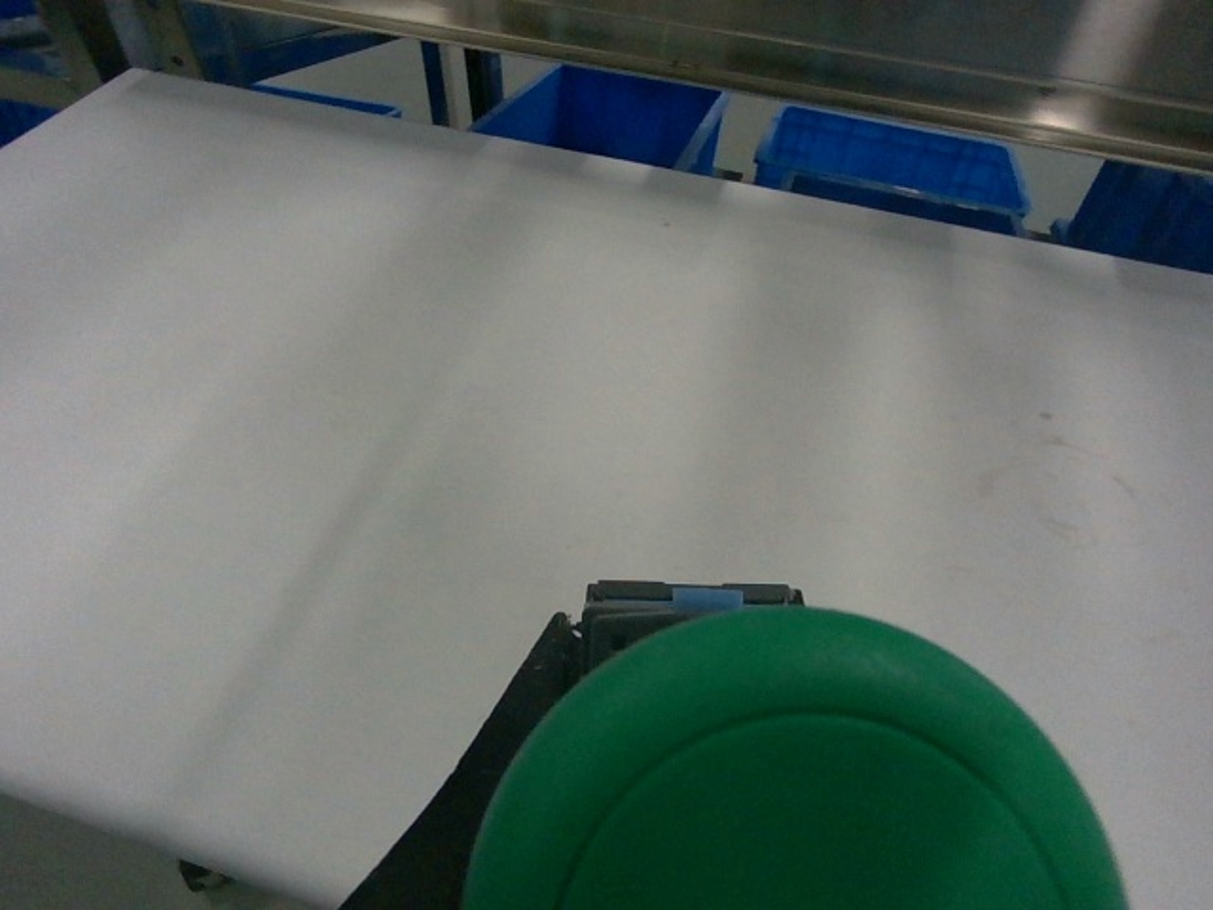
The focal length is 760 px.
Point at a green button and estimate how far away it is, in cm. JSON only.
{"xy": [796, 778], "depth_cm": 6.4}
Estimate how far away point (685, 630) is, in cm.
7.3
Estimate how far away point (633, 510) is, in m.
0.360
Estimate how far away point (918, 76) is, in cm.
42.3
